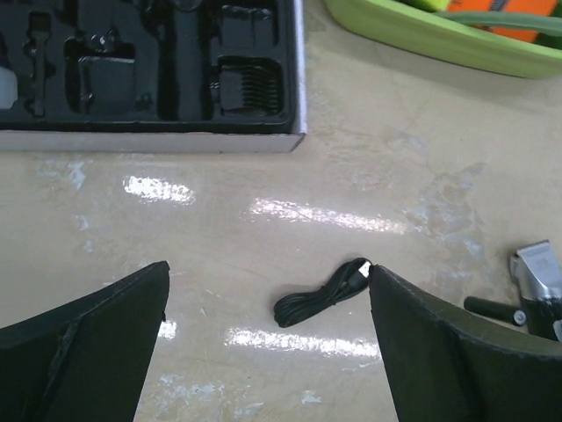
The gripper must shift which way to line up with the black moulded tray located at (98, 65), left or right?
[1] left [2] right
[1]
Going 10 inches along the direction the fingers point: short of the black moulded tray still?
[1] Yes [2] No
[2]
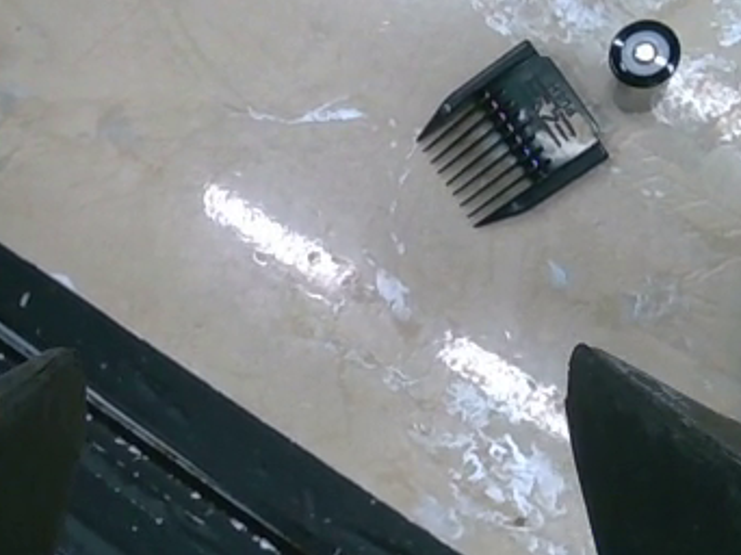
The gripper must shift which way to line up with the black guide comb, left or right?
[1] left [2] right
[2]
Going 12 inches along the direction the fingers point: short of the black guide comb still?
[1] Yes [2] No
[2]
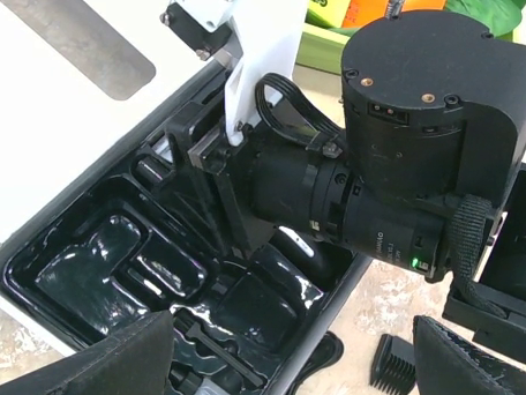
The gripper must shift which way to line up with the comb located at (392, 369), left or right?
[1] left [2] right
[2]
Going 4 inches along the direction the fingers point: short of the black moulded tray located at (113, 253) still?
[1] Yes [2] No
[1]
